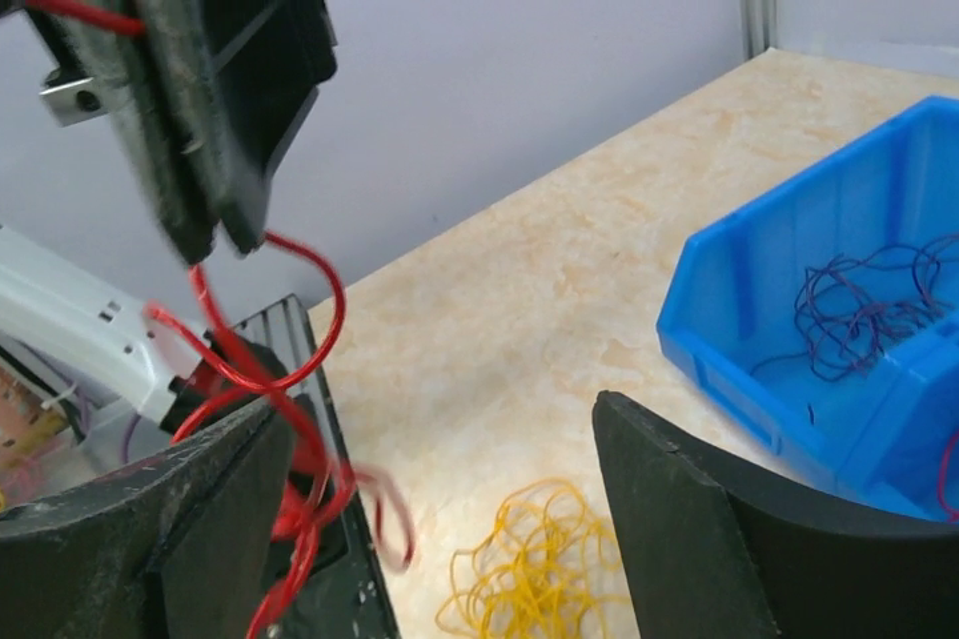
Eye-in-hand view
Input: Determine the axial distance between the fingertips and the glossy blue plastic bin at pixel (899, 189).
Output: Roughly 10.2 inches
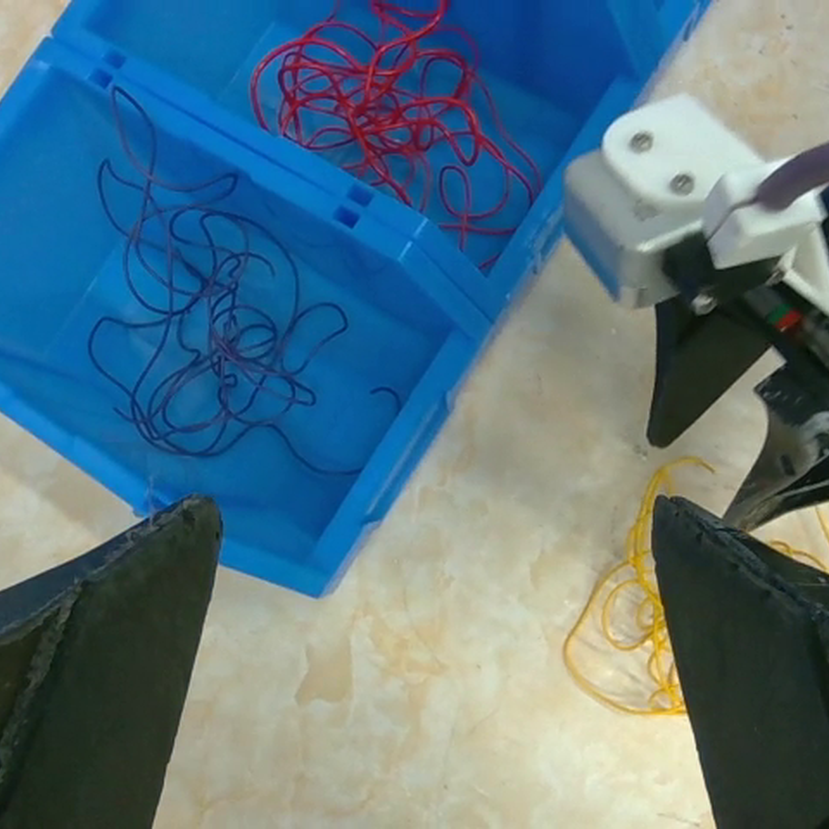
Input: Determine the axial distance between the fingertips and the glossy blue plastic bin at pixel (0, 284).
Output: Roughly 8.3 inches
